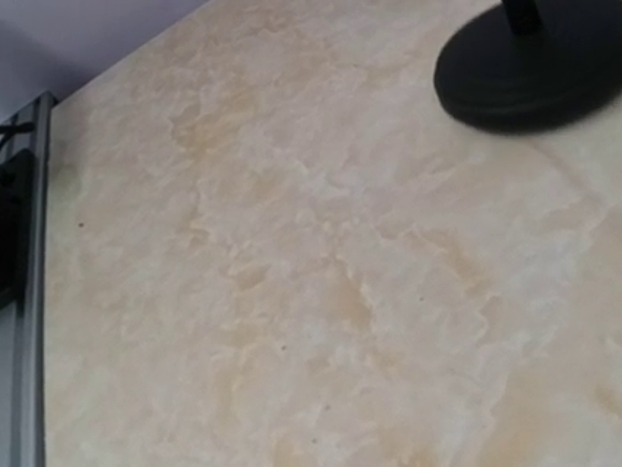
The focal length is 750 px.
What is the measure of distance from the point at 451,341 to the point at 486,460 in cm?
5.7

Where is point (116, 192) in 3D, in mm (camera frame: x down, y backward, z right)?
(-29, -524, -139)

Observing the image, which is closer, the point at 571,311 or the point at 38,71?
the point at 571,311

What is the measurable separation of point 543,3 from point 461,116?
0.087 meters

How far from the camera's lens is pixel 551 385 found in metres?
0.266

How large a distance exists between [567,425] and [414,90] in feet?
0.770

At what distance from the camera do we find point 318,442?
0.300 metres

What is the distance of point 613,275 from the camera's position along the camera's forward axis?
0.282 m

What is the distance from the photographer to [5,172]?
0.626 meters

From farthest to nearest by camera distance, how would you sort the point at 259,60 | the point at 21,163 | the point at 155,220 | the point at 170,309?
the point at 21,163, the point at 259,60, the point at 155,220, the point at 170,309

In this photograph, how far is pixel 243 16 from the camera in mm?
619

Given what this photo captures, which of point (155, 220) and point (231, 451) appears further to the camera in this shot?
point (155, 220)

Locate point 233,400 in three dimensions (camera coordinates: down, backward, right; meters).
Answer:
(0.077, -0.339, -0.036)

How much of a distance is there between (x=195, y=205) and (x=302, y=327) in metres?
0.145

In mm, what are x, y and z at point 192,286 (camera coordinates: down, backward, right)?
(29, -410, -65)

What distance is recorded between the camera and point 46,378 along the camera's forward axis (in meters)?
0.420

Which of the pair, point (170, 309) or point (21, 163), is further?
point (21, 163)

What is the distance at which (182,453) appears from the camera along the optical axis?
13.08 inches

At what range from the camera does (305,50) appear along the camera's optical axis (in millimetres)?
524

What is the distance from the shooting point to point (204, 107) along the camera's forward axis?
0.544 m

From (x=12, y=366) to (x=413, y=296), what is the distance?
0.861ft

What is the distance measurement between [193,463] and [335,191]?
0.162 metres

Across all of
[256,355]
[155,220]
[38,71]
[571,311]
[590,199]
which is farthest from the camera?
[38,71]
